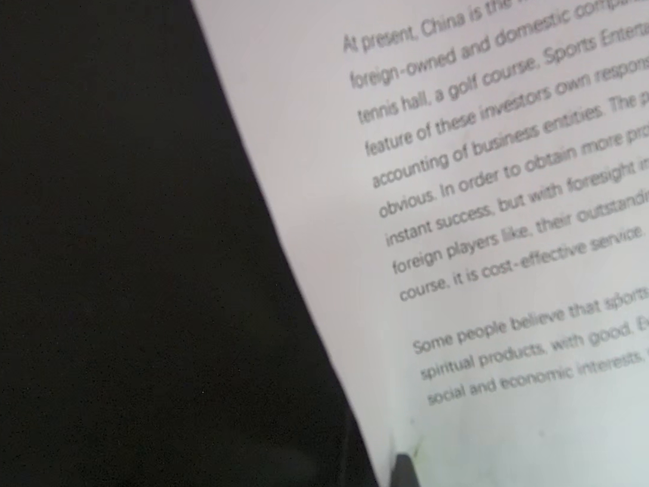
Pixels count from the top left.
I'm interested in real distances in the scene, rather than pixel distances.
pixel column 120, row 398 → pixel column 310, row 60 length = 3 in
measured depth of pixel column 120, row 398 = 3 in
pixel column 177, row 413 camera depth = 3 in
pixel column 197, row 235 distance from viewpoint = 3 in
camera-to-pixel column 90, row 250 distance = 3 in
